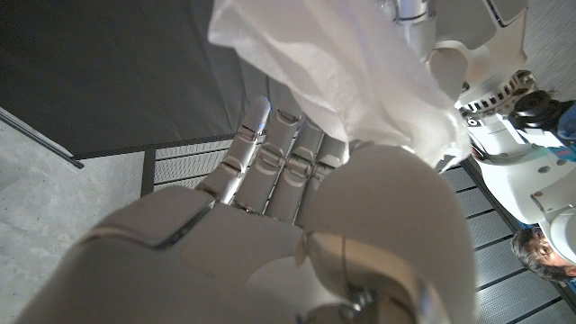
How far back from the lens is pixel 485,41?
Answer: 16.6 centimetres
Which of these two is further from the camera: pixel 154,165, pixel 65,203?
Answer: pixel 154,165
Depth reading at pixel 236,77?
Answer: 61.8 centimetres
